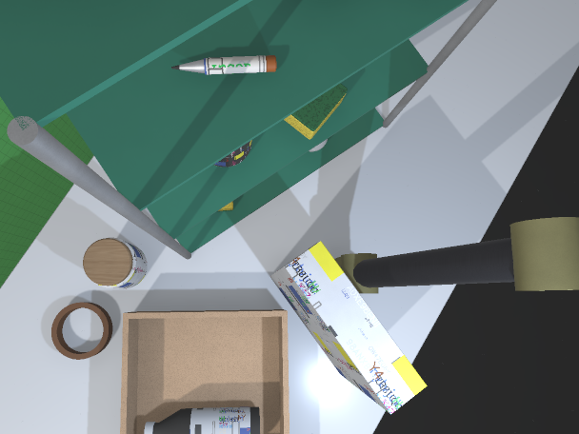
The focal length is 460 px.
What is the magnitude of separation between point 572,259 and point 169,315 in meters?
0.543

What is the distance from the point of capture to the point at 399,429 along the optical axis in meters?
1.425

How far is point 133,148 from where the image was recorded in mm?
405

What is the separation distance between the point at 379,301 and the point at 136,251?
1.409 feet

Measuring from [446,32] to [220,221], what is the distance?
0.571m

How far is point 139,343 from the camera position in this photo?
2.505ft

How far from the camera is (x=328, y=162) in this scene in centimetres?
85.5

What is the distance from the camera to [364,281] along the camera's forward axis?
65.5 centimetres

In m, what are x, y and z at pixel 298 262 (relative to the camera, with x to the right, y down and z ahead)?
(0.010, 0.054, 0.540)

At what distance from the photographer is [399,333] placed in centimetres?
81.6

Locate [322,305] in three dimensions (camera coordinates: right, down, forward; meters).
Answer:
(0.038, 0.105, 0.534)

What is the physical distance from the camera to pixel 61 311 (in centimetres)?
73.9

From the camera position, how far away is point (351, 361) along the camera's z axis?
20.98 inches

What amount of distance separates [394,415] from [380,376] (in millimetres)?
1031

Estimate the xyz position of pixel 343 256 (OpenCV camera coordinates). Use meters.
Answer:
(0.081, 0.060, 0.696)

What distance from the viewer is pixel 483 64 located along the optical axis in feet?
3.030
